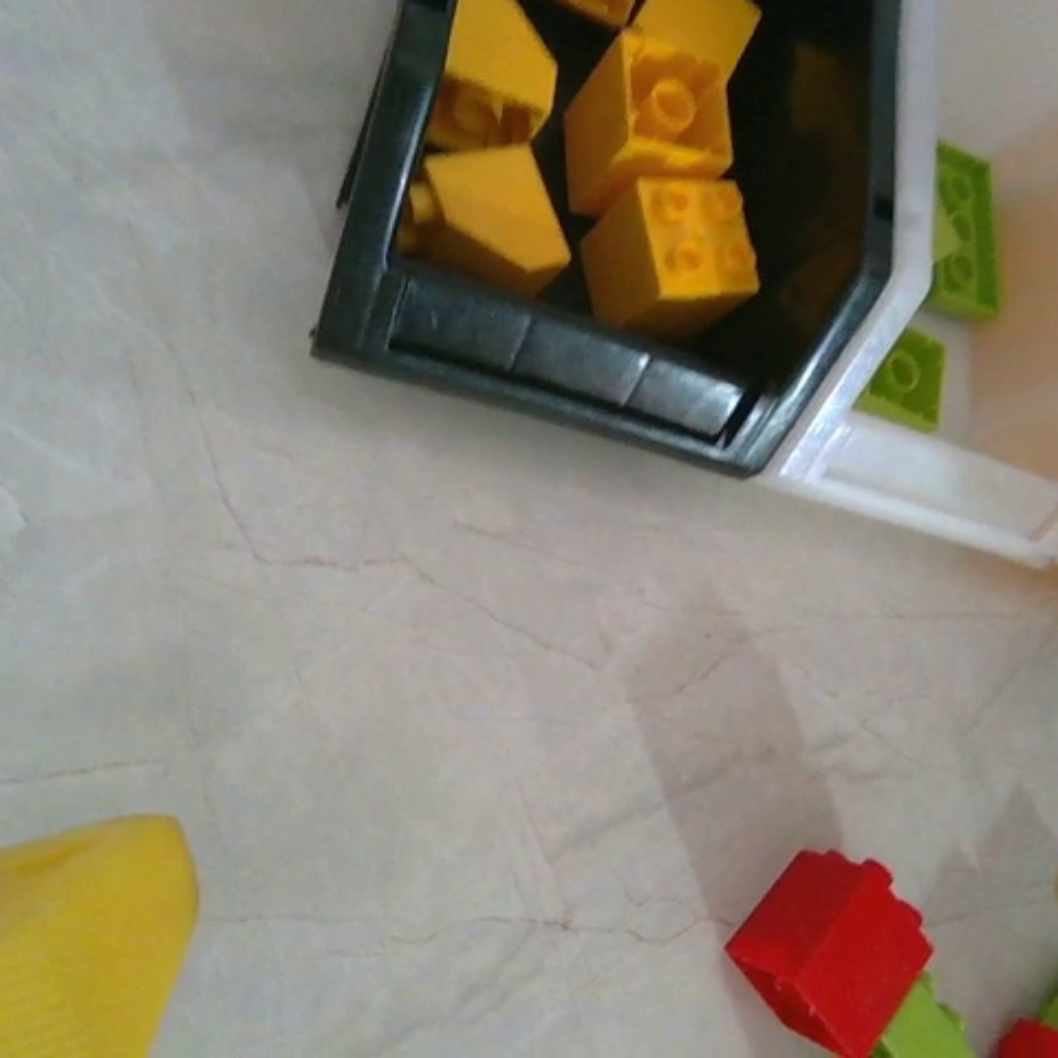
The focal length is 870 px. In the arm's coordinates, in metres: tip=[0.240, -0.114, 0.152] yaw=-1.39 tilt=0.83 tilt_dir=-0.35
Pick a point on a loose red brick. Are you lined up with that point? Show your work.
Loose red brick: at (827, 946)
Spot straight below the gripper: (354, 795)
Error right in the picture ≈ 0.114 m
Error up in the picture ≈ -0.041 m
Picture right, in the arm's axes = (cos(yaw), sin(yaw)) = (cos(-1.39), sin(-1.39)) = (0.180, -0.984)
Picture up, in the arm's axes = (-sin(yaw), cos(yaw)) = (0.984, 0.180)
Move = error right * picture right + error up * picture up = 0.114 * (0.180, -0.984) + (-0.041) * (0.984, 0.180) = (-0.020, -0.120) m
Target = tip + move = (0.240, -0.114) + (-0.020, -0.120) = (0.220, -0.234) m
Length of the move = sqrt((-0.020)^2 + (-0.120)^2) = 0.122 m
Lined up (within 0.02 m)? 0.122 >= 0.02, so no
